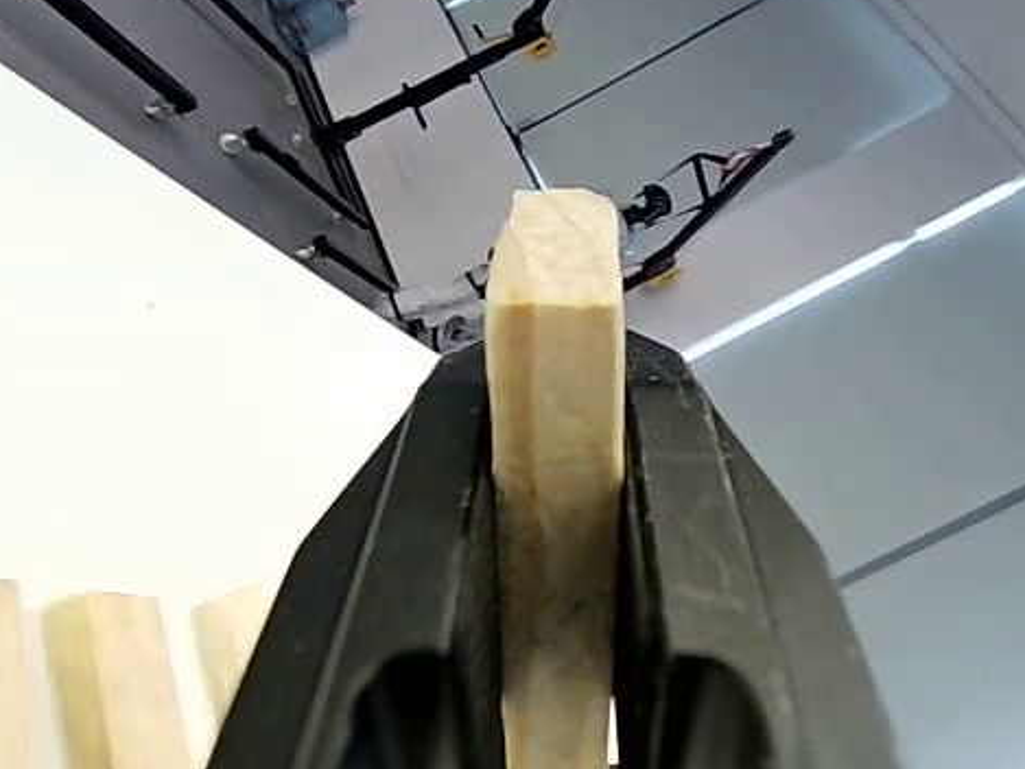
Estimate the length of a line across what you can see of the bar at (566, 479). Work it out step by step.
Physical size ~ 1.3 cm
Edges: (492, 479), (621, 479)
Size in the image = 621 - 492 = 129 px
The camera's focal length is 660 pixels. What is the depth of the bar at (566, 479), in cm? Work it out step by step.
Depth = focal length * physical size / size in the image = 660 * 1.3 / 129 = 6.7 cm
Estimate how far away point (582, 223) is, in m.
0.073
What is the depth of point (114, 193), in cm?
41.3
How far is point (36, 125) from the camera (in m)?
0.375
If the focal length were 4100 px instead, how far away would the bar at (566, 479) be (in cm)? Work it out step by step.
Depth = focal length * physical size / size in the image = 4100 * 1.3 / 129 = 41.3 cm
